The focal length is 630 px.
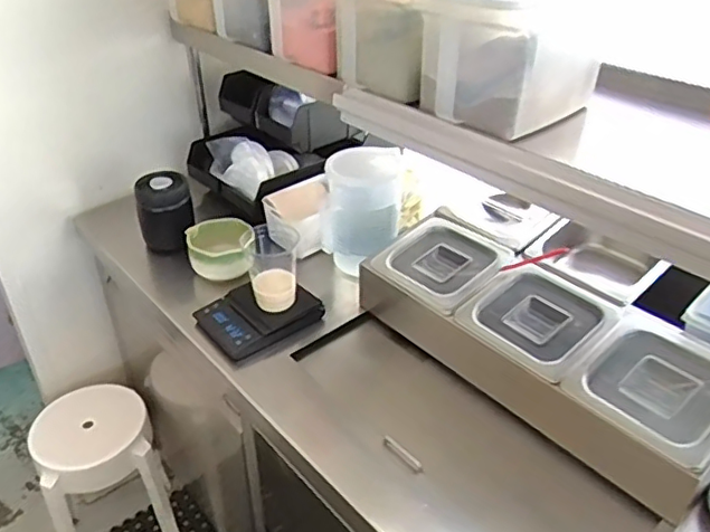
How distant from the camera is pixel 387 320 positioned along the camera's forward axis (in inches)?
39.99

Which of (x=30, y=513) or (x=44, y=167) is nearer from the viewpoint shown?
(x=44, y=167)

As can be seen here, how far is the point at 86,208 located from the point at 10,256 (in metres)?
0.177

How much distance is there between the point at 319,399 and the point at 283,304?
0.160 meters

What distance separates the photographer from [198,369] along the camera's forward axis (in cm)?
105.2

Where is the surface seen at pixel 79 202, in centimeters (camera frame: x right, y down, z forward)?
(-57.2, -13.1, 128.3)

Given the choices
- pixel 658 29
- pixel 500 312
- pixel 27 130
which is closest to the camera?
pixel 658 29

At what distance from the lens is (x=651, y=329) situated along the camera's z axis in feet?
2.770

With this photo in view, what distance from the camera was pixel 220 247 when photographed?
107.4 centimetres

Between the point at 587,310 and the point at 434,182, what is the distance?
1.321ft

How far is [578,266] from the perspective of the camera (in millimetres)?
1051

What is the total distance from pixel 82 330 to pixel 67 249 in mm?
196

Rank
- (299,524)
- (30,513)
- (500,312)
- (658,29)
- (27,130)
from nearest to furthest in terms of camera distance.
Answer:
(658,29), (500,312), (27,130), (299,524), (30,513)

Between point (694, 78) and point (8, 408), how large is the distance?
193.1 cm

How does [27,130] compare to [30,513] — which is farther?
[30,513]

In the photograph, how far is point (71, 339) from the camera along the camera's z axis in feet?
4.506

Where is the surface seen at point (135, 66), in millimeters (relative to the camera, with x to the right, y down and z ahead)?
(-434, -396, 1231)

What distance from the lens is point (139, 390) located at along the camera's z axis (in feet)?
4.865

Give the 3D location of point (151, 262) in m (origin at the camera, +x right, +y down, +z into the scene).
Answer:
(-0.383, -0.007, 1.170)

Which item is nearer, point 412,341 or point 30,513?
point 412,341

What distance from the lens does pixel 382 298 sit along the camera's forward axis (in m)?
1.006

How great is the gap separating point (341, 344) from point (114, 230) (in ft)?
1.687

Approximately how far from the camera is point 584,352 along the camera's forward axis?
2.737 ft
